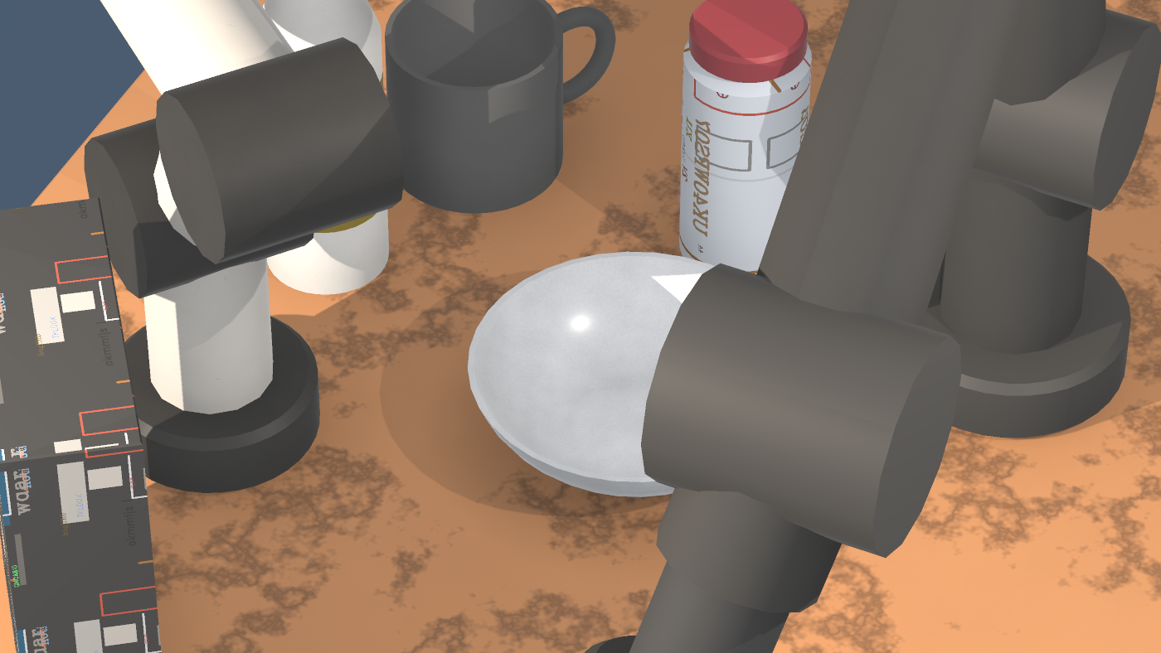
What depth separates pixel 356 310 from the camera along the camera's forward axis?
2.195m

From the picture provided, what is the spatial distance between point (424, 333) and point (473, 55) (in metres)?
0.175

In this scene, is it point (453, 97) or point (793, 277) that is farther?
point (453, 97)

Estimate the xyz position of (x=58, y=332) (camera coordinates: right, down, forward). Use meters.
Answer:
(-0.214, 0.003, 1.872)

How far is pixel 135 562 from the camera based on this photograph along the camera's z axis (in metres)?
1.869

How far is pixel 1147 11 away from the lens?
2.363m

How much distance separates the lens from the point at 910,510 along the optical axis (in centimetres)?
172.6

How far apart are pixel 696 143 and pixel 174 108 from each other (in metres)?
0.355

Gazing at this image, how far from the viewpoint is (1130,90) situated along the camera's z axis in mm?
2030

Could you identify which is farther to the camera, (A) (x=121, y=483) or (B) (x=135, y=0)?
(B) (x=135, y=0)

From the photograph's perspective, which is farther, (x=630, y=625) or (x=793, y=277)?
(x=630, y=625)

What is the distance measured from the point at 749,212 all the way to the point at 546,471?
18.2 centimetres

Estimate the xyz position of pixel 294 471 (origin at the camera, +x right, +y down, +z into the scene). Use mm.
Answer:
(-132, 67, 2114)

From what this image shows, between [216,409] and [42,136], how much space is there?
0.961 m

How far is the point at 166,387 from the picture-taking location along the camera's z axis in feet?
6.862

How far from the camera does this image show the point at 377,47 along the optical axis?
6.973 feet

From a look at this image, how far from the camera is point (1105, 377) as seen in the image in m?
2.126

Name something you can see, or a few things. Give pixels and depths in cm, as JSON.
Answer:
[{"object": "mug", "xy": [484, 96], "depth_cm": 219.6}]
